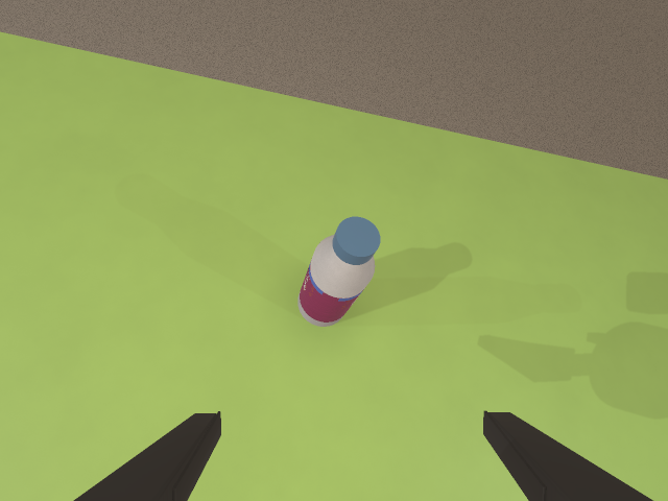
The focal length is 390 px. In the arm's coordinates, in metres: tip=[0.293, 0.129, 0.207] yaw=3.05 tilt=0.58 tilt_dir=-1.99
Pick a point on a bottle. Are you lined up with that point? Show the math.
Bottle: at (338, 271)
Going straight down, the gripper lands at: (287, 435)
Offset right in the picture ≈ 0.020 m
Offset up in the picture ≈ 0.100 m
Picture right, in the arm's axes = (cos(yaw), sin(yaw)) = (cos(3.05), sin(3.05)) = (-0.996, 0.091)
Picture up, in the arm's axes = (-sin(yaw), cos(yaw)) = (-0.091, -0.996)
Move = offset right × picture right + offset up × picture up = 0.020 × (-0.996, 0.091) + 0.100 × (-0.091, -0.996) = (-0.029, -0.098) m
Target = tip + move = (0.293, 0.129) + (-0.029, -0.098) = (0.264, 0.031) m
Distance to move = √((-0.029)² + (-0.098)²) = 0.102 m
Lined up (within 0.02 m)? 0.102 ≥ 0.02, so no
